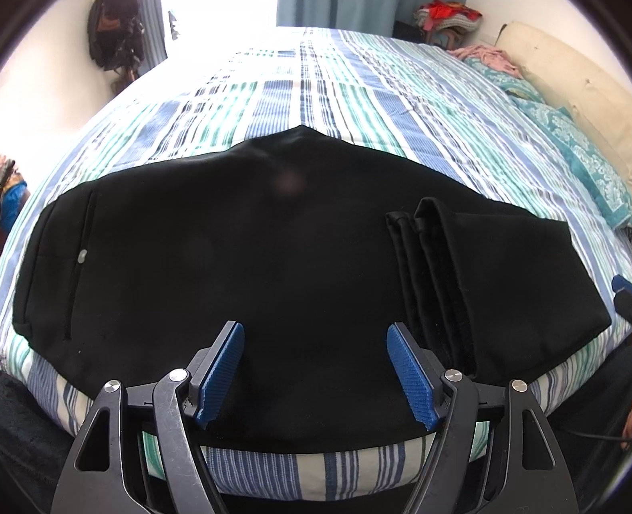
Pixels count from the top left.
The direct distance between the surface at x=435, y=99 and the surface at x=262, y=373 works out to 61.9 centimeters.
In the real scene, the surface at x=225, y=382 and the surface at x=379, y=143 are separated by 28.7 centimeters, point to point.
The depth of the surface at x=435, y=99 is 44.0 centimeters.
Measured from the camera, the farther of the surface at x=225, y=382 and the surface at x=262, y=373 is the surface at x=262, y=373.
The distance from the camera to the surface at x=254, y=331 is 12.6 centimeters.
Relative to the camera, the surface at x=379, y=143 sits at a depth of 27.0 centimeters.
The depth at the surface at x=398, y=217 is 17.1 centimeters.
